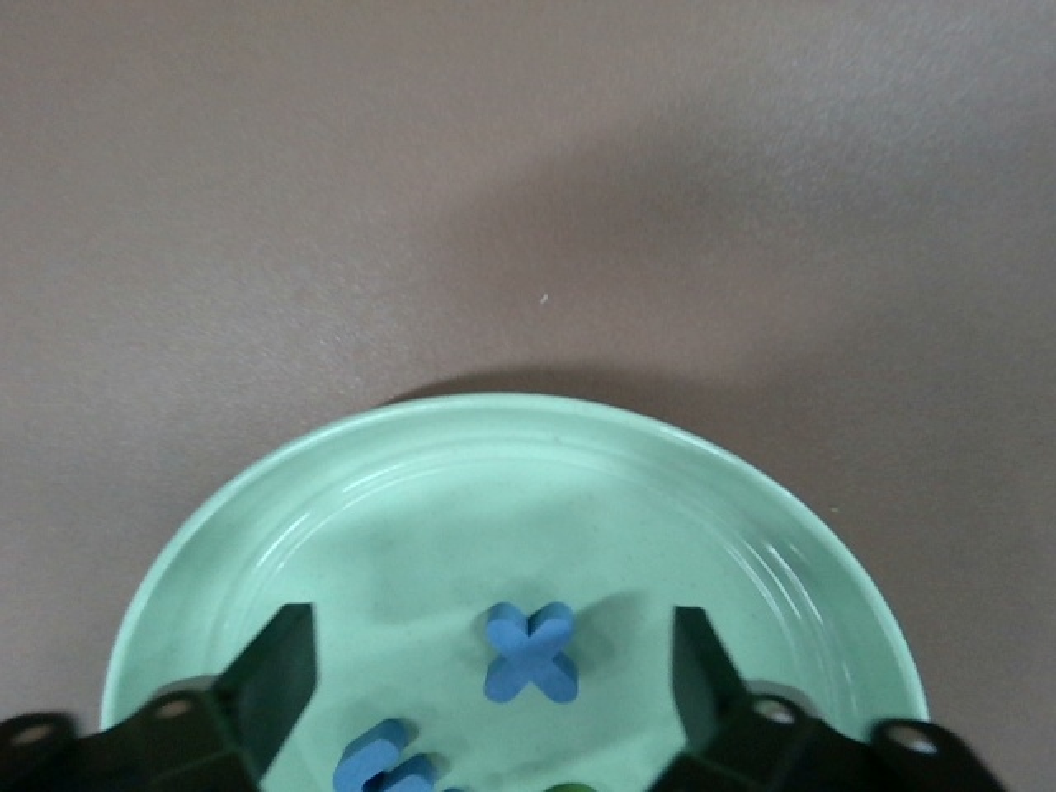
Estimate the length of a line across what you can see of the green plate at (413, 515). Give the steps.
Physical span ≈ 16.7 cm
Opposite edges: (137, 593), (878, 593)
Span in pixels = 878 - 137 = 741 px
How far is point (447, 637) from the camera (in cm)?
17.2
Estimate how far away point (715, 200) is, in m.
0.15
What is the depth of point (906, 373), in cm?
15.9
